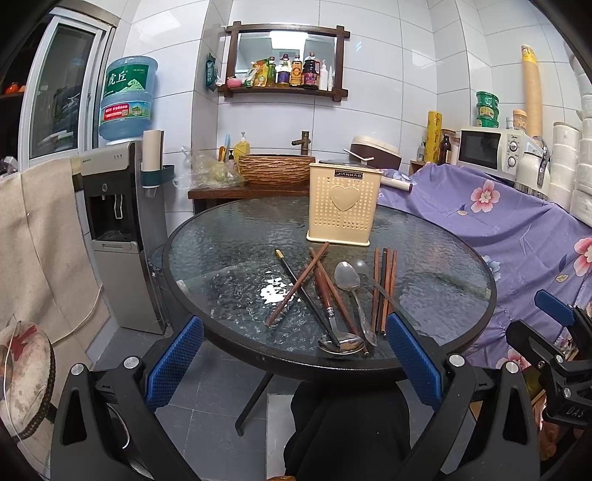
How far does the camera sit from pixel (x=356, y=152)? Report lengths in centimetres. 114.9
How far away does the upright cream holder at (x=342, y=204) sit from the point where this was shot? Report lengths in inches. 16.8
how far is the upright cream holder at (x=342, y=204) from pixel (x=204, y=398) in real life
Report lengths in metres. 0.894
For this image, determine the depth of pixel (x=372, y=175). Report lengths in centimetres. 39.4
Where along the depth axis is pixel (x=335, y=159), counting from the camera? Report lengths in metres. 1.334
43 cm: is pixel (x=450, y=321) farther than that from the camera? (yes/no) No
